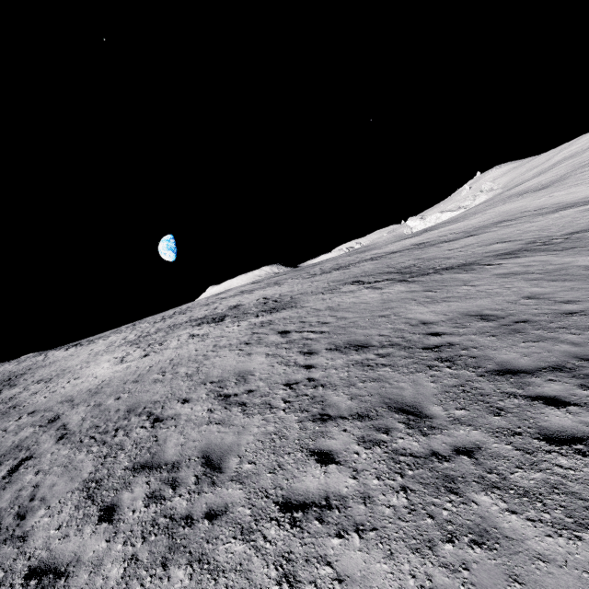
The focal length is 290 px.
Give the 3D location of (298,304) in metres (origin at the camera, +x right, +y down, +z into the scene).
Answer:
(0.29, 0.68, 20.64)

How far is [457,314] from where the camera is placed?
10.5 meters

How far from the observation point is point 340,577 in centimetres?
337

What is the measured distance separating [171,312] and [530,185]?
70.9 meters

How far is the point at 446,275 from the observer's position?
16750 mm

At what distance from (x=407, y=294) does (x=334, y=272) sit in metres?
18.7

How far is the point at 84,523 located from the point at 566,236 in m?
25.6

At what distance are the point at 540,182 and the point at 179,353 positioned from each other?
6374cm

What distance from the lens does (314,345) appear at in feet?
36.8

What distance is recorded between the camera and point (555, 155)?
249 ft

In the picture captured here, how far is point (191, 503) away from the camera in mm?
5090

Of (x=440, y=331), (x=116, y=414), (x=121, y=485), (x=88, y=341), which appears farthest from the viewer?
(x=88, y=341)

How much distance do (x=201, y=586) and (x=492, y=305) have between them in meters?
11.2

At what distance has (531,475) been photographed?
3961mm

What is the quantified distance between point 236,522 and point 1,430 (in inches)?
596

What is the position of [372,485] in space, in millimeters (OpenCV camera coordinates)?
(1176, 2888, 4453)

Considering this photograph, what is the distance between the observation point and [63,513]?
19.1 ft

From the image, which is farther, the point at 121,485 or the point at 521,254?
the point at 521,254

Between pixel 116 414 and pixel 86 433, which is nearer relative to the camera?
pixel 86 433

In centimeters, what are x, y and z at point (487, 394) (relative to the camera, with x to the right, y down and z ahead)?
(381, 197, 582)

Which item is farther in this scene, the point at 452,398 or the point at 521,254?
the point at 521,254

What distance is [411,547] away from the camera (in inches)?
137

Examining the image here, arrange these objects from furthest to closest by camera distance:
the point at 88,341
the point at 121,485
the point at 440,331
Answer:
the point at 88,341 → the point at 440,331 → the point at 121,485
